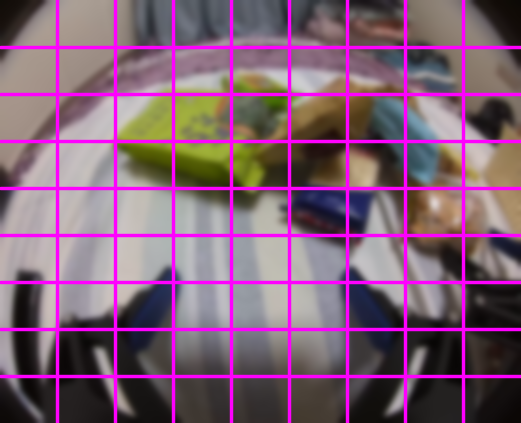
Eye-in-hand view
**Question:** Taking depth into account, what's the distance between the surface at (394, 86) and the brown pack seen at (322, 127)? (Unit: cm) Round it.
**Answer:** 20 centimetres

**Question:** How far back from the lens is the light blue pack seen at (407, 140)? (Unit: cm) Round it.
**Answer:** 11 centimetres

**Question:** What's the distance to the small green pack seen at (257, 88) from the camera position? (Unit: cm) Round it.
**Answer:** 17 centimetres

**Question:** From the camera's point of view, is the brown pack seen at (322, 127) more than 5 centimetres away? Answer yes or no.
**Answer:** Yes

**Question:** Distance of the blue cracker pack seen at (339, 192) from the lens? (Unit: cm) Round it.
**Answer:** 12 centimetres

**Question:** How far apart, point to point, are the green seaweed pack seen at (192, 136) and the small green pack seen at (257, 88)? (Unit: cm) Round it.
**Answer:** 10 centimetres

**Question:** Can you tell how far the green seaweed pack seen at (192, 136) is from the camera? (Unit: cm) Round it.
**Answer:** 13 centimetres

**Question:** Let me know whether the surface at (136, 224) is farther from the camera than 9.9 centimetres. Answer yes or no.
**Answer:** Yes

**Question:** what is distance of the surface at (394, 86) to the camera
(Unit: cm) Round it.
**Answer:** 18 centimetres

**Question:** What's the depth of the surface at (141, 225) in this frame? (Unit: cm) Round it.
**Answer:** 13 centimetres

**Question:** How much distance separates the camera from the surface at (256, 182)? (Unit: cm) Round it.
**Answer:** 13 centimetres

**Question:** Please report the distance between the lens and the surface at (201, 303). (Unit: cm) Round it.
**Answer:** 10 centimetres

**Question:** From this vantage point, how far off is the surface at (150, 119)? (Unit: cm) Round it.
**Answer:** 14 centimetres

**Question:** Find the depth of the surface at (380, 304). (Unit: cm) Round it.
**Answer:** 7 centimetres

